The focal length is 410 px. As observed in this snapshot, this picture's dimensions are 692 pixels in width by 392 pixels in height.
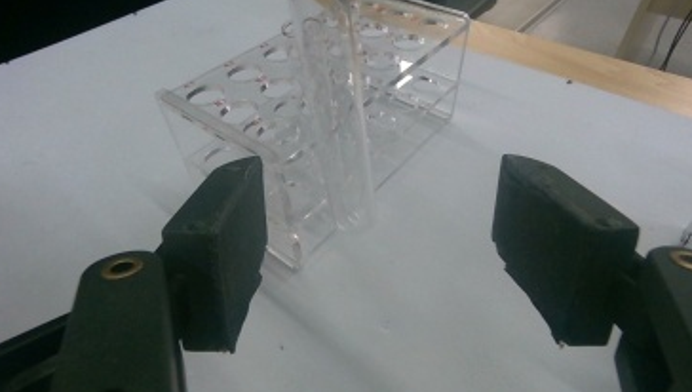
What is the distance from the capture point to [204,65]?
13.62 inches

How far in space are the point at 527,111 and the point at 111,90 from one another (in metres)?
0.32

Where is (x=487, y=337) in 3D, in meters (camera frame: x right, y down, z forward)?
(0.062, 0.062, 0.179)

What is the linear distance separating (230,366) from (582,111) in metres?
0.28

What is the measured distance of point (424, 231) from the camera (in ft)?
0.72

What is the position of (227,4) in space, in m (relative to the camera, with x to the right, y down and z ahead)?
(-0.125, -0.201, 0.432)

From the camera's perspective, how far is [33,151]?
0.901ft

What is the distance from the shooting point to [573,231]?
0.07 metres

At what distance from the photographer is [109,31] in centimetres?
39.6

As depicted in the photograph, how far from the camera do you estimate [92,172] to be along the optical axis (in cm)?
26.0

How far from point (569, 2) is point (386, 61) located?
2.33 meters

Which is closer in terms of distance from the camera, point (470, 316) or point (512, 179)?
point (512, 179)

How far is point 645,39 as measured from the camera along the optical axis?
4.097ft

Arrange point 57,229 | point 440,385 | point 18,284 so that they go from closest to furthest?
point 440,385 < point 18,284 < point 57,229

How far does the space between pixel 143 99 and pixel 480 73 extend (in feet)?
0.86

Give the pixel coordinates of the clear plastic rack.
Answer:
(251, 124)

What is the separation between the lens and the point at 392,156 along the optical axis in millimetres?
255

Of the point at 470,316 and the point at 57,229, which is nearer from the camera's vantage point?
the point at 470,316
